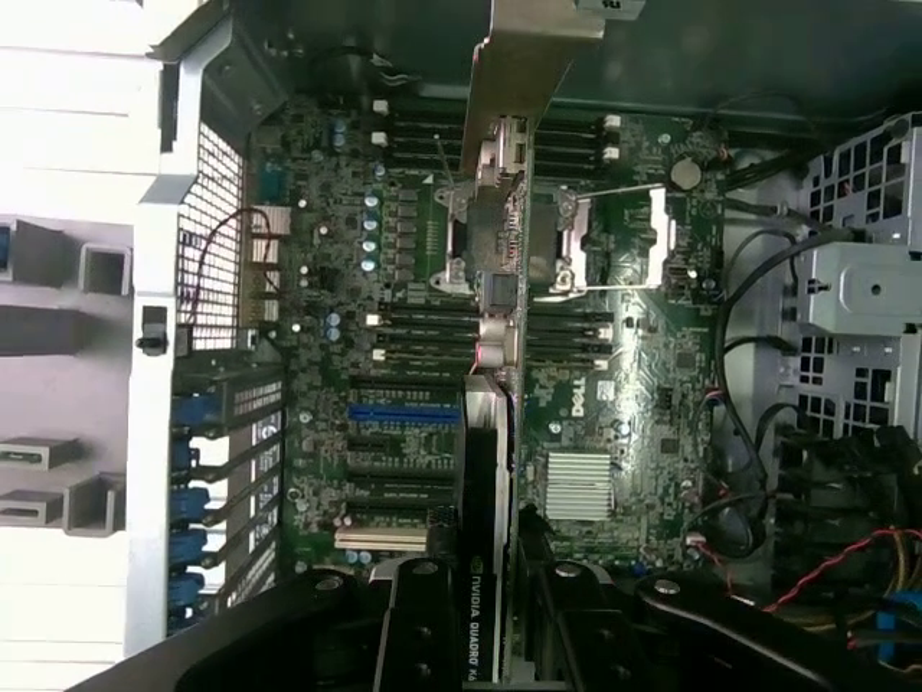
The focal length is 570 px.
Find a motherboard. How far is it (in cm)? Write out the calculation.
Position in the image: (376, 330)
Endpoints: (272, 335), (709, 343)
Span in pixels = sqrt((709 - 272)^2 + (343 - 335)^2) = 437 px
Physical span ≈ 29.0 cm
Depth = focal length * physical span / span in pixels = 570 * 29.0 / 437 = 37.8 cm
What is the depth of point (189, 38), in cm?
22.9
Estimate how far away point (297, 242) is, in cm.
36.9
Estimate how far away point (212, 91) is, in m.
0.264
